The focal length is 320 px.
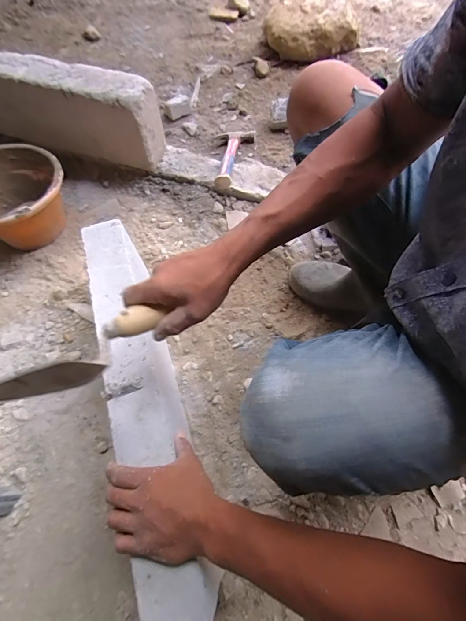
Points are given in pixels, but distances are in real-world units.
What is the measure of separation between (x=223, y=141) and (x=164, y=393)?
811mm

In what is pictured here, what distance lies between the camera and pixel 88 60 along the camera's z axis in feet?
3.85

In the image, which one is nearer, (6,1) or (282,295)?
(282,295)

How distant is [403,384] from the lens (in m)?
0.30

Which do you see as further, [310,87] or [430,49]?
[310,87]

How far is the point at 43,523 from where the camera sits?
57.3 cm

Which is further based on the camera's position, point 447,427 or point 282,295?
point 282,295

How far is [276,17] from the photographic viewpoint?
3.517ft

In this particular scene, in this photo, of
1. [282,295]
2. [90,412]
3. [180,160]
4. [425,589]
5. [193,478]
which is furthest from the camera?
[180,160]

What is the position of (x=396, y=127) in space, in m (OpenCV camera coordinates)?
(0.172, -0.193, 0.332)

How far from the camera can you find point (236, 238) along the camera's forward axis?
345 mm

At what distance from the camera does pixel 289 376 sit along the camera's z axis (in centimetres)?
27.8

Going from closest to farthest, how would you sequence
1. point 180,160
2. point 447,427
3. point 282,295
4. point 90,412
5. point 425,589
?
point 425,589 → point 447,427 → point 90,412 → point 282,295 → point 180,160

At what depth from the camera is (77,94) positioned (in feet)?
2.28

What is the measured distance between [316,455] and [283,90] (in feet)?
3.97

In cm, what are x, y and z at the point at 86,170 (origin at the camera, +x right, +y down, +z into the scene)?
(-43.8, -42.1, 94.3)

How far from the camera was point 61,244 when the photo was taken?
0.83 meters

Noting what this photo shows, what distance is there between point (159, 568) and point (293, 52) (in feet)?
4.61

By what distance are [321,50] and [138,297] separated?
4.017 feet

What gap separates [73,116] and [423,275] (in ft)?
2.80

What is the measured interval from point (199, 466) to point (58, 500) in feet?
1.16

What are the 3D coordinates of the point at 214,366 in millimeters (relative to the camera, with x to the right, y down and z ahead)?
(-39, 115, 679)

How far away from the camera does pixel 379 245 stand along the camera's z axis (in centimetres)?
53.6
